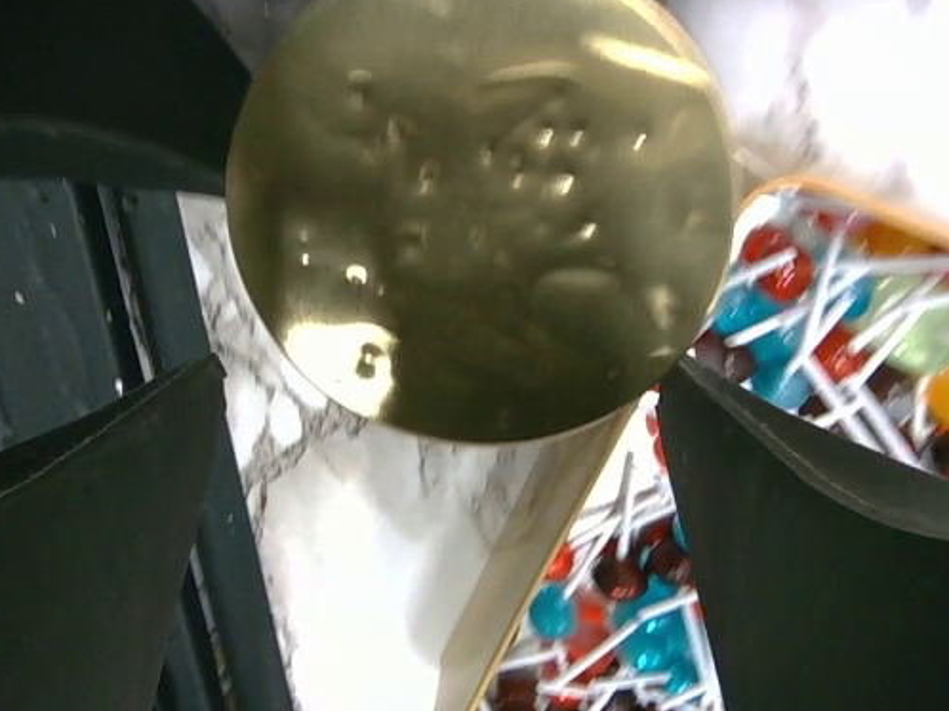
Q: How far left or right of the fingertips is the round gold disc-shaped tin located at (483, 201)? Answer in a sentence.
A: Measured left/right from the fingertips, the round gold disc-shaped tin sits 0.3 in right.
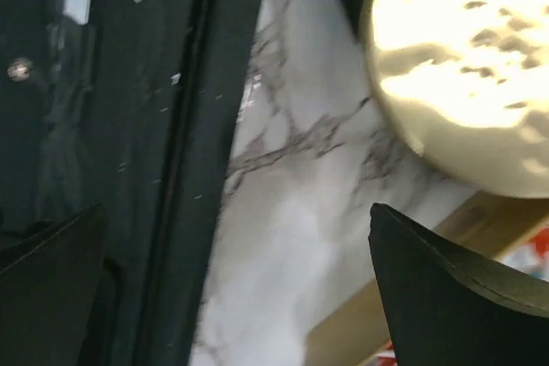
Q: How far left or right of the fingertips is the round gold disc-shaped tin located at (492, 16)? Answer in a sentence.
A: Measured left/right from the fingertips, the round gold disc-shaped tin sits 2.4 in right.
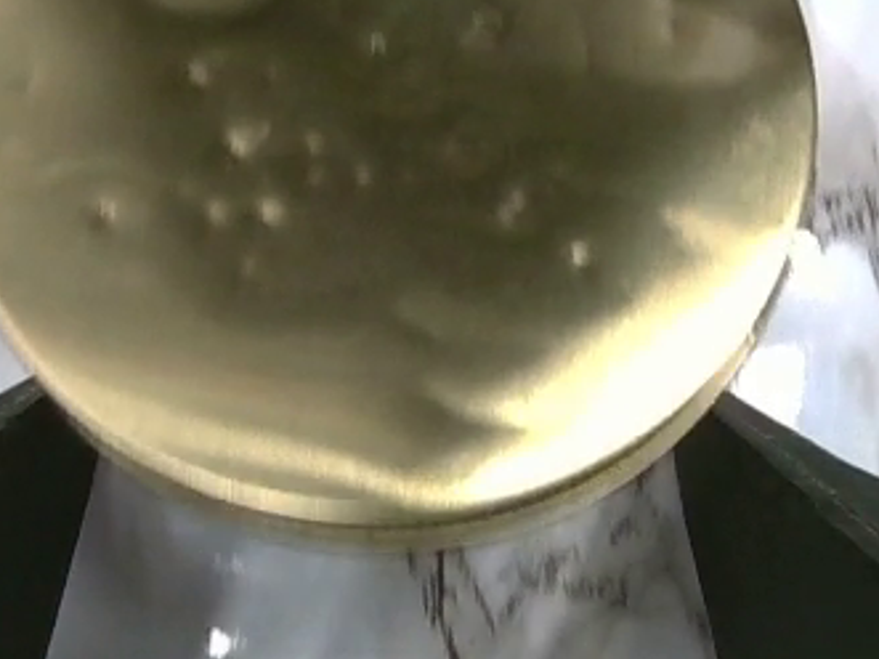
Q: How far left or right of the fingertips is the gold tin located at (383, 118)? Answer in a sentence.
A: Measured left/right from the fingertips, the gold tin located at (383, 118) sits 0.1 in right.
